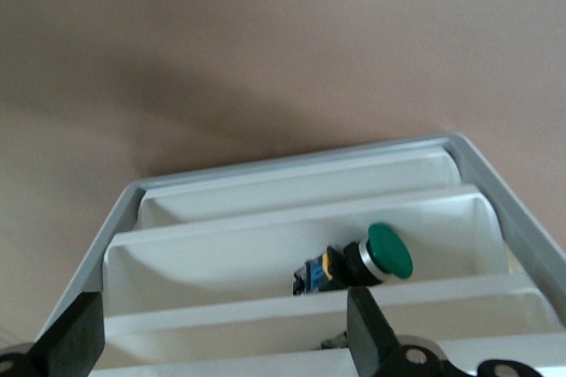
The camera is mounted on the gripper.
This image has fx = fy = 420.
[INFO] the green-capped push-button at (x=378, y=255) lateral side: right
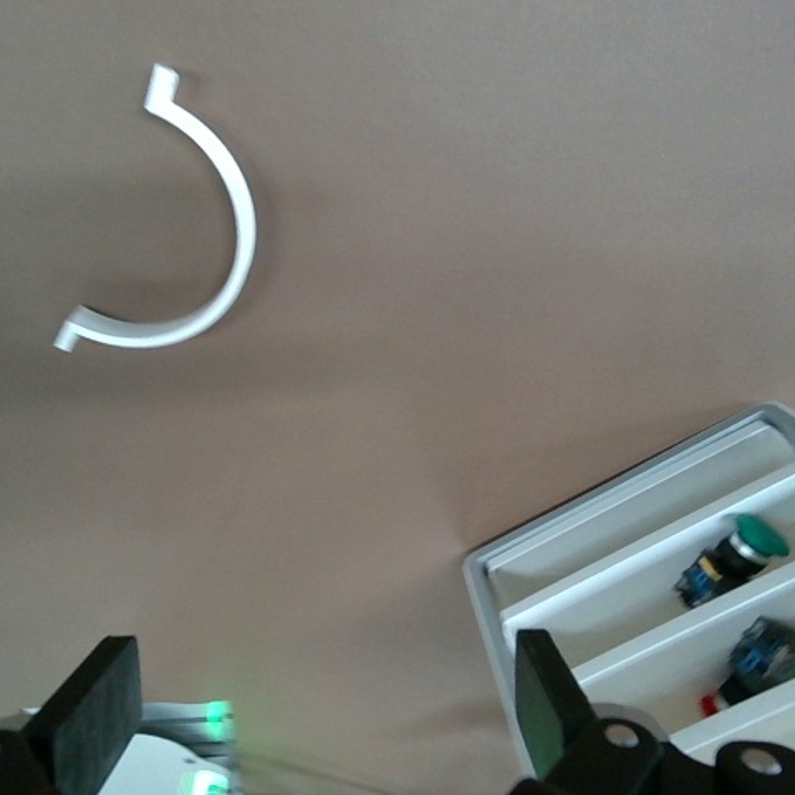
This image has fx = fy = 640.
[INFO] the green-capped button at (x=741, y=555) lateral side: right
